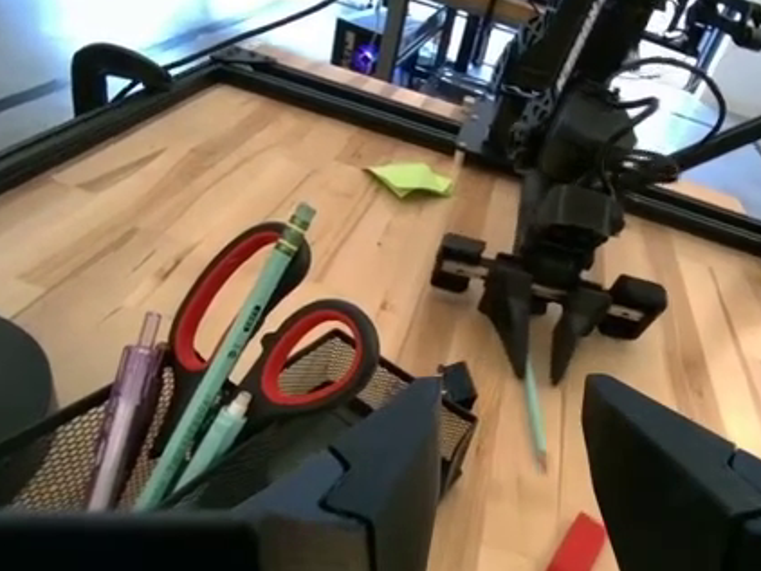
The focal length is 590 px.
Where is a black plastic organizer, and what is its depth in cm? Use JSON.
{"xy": [56, 496], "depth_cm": 22.6}
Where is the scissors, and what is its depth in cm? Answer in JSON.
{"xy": [273, 406], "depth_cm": 21.1}
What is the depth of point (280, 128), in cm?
65.2
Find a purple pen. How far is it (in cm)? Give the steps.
Pixel: (125, 416)
Edge pixels: (105, 408), (151, 418)
Span in the image = √((151 - 105)² + (418 - 408)²) = 47 px
True span ≈ 1.6 cm
Depth = focal length × true span / span in the image = 590 × 1.6 / 47 = 20.1 cm
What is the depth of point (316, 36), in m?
3.345
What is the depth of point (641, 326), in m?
0.490
